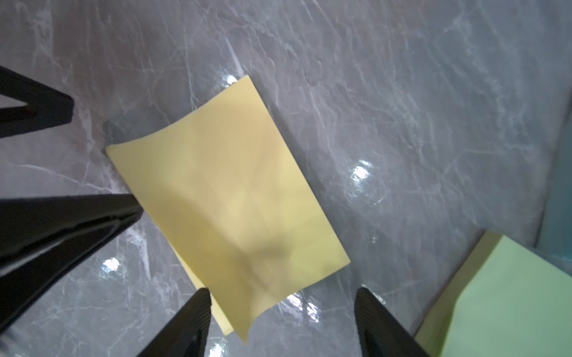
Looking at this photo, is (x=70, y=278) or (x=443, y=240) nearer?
(x=443, y=240)

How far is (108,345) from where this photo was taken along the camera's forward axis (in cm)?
13.4

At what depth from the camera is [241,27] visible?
0.114 m

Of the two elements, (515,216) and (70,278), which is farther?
(70,278)

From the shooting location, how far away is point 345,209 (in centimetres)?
11.6

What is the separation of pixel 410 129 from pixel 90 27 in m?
0.187

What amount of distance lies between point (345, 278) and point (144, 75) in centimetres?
15.5

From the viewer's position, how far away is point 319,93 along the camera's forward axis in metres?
0.113

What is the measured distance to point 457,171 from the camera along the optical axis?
110mm

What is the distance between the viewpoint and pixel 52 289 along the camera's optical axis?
0.135 meters

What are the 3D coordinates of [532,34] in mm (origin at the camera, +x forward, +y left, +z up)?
(103, -118, 64)

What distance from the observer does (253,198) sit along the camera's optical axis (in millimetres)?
111

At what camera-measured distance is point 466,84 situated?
107 millimetres

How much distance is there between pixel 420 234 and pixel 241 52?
0.131 meters

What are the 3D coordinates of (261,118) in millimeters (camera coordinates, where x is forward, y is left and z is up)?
(112, 13, 29)

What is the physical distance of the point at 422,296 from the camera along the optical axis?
11.5 centimetres

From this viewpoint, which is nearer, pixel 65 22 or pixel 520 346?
pixel 520 346

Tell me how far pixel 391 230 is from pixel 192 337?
102 mm

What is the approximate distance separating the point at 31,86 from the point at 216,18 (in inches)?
3.49

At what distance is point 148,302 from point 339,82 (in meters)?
0.163

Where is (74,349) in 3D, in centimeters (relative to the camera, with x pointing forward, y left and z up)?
(13.6, 13.6, -10.3)
